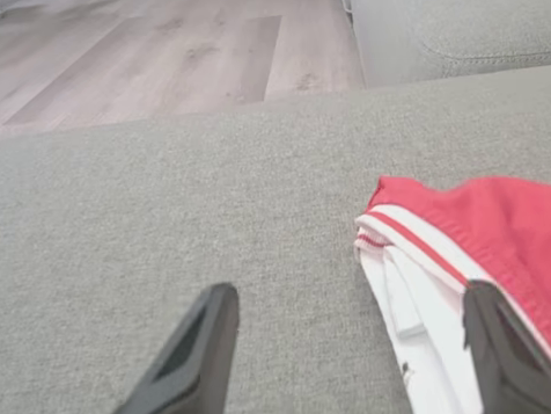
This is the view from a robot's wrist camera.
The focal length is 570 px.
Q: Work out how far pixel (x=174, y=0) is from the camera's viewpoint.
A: 280 centimeters
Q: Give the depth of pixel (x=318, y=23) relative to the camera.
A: 207 centimeters
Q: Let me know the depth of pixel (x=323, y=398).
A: 17 centimeters
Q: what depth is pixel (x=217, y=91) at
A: 160 centimeters
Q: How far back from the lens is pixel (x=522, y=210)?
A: 18 centimeters
